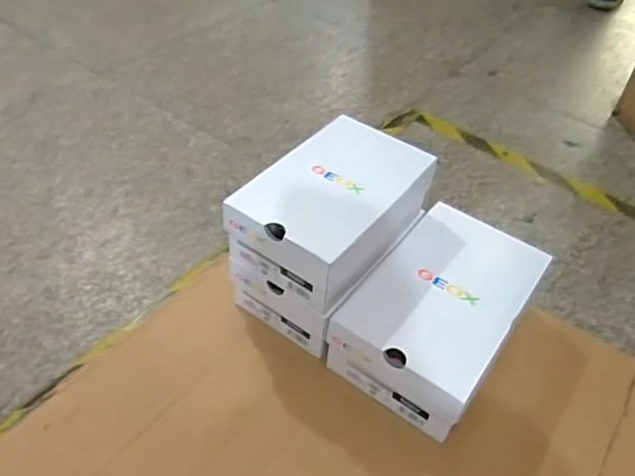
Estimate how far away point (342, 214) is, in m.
0.723
